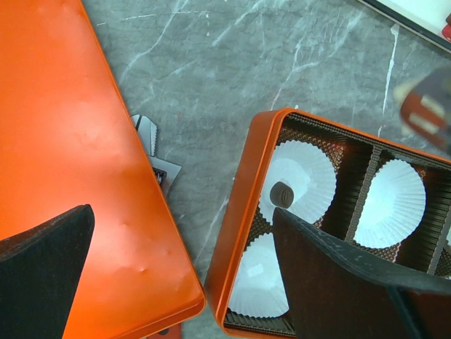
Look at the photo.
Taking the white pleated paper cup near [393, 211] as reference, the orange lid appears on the left side in the photo.
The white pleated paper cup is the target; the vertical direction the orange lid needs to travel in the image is down.
